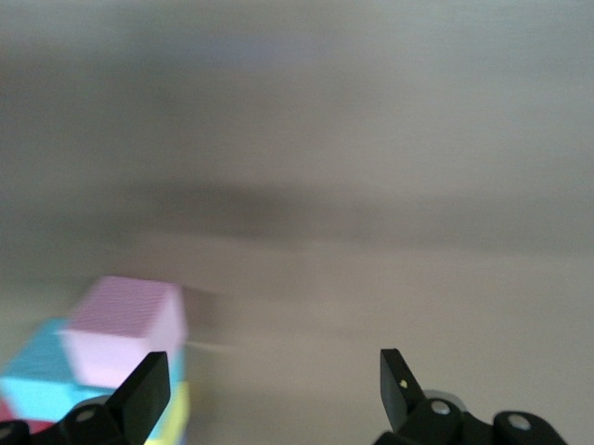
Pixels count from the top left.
Query: Placing a thin print of this photo face up on a lightbox and looking down, which side would the pink block @ (126, 319) appear on: left or right?
Result: left
Query: To approach the pink block @ (126, 319) from its side facing toward the gripper, should you come in from the right or left, in the camera's view?
Result: right
Query: If you slide a card upward over the picture from the bottom, which of the yellow block @ (176, 421) or the pink block @ (126, 319) disappears sooner?
Result: the yellow block
